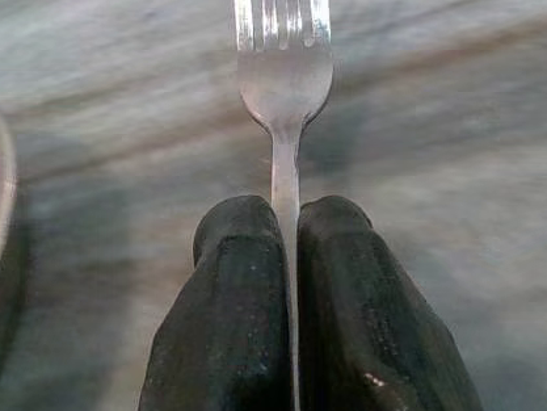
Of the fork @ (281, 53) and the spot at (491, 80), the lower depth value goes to the spot at (491, 80).
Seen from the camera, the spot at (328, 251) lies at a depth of three inches.
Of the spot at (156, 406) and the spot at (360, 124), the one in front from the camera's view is the spot at (156, 406).
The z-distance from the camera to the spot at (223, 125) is five inches.
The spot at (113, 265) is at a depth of five inches.
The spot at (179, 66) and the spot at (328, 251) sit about four inches from each other.
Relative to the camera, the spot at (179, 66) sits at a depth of six inches.
